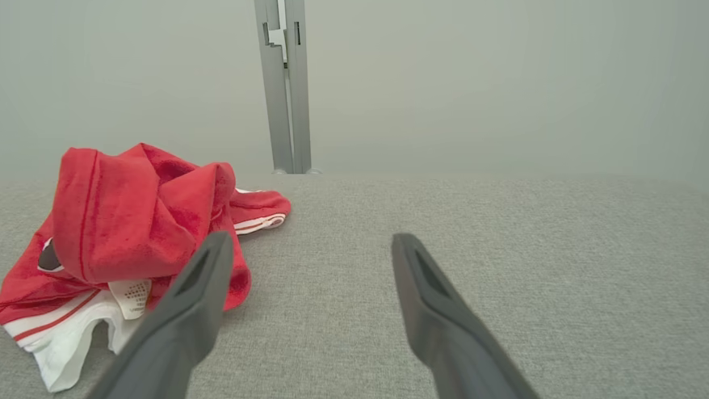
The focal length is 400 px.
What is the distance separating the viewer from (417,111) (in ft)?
2.335

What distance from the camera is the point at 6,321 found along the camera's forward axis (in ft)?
0.682

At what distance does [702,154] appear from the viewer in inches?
29.70

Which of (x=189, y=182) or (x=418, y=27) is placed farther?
(x=418, y=27)

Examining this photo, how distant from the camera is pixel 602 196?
415 millimetres

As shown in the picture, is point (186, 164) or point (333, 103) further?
point (333, 103)

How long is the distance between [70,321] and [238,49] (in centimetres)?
55.5

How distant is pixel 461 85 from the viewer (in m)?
0.693

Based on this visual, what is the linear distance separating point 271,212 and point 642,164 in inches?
28.15

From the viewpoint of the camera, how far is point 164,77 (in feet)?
2.221

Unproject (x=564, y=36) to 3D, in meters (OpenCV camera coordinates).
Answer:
(0.318, -0.248, 0.659)

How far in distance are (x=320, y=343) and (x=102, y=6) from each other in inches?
27.30

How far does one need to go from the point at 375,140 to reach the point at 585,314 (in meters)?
0.513

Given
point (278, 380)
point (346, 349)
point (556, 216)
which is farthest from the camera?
point (556, 216)

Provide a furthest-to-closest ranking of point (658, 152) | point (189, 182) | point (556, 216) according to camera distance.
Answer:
point (658, 152) > point (556, 216) > point (189, 182)

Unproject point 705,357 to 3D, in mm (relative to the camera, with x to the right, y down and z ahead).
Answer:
(196, 89, 243)

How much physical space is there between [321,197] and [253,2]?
1.339ft

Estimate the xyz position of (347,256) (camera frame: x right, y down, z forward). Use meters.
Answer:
(-0.005, 0.044, 0.306)

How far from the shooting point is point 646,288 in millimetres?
292

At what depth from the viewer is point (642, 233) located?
35.7 cm

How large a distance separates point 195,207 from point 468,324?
212 mm

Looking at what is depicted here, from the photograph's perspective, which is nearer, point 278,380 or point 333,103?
point 278,380

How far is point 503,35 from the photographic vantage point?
658 millimetres
